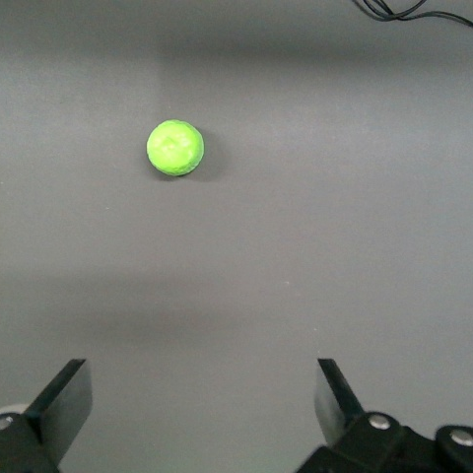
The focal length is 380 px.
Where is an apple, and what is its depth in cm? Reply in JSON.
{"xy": [175, 147], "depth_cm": 47.8}
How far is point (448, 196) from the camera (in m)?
0.544
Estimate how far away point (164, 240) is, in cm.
57.2
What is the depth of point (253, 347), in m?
0.596
